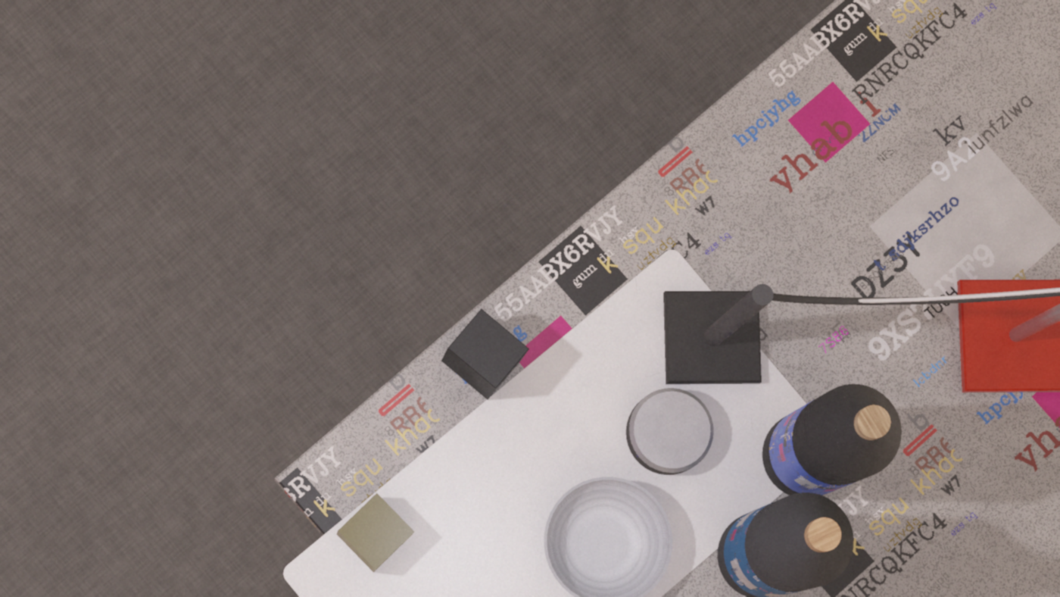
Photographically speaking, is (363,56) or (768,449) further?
(363,56)

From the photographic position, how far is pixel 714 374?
8.806ft

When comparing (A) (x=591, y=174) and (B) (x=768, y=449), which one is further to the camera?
(A) (x=591, y=174)

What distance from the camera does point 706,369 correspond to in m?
2.684

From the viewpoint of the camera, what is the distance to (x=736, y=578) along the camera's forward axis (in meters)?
2.609

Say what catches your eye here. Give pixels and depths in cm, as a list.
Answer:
- can (669, 431): 265.0 cm
- box (484, 354): 258.2 cm

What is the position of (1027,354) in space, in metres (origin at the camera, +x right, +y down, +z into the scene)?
(0.508, 0.057, 2.720)

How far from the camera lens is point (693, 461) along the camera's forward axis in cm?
264.8

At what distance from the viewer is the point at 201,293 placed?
3327mm

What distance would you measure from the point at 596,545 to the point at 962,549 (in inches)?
14.75

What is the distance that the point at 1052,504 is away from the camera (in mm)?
2715

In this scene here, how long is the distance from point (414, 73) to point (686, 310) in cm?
82.6

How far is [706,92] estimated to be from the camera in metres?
3.432

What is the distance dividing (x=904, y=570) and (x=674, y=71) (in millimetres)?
954

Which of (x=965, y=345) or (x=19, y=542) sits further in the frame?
(x=19, y=542)

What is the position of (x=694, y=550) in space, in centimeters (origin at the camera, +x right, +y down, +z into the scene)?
(16.5, 25.2, 266.9)

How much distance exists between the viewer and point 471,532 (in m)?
2.650

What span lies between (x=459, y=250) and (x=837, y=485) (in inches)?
37.31
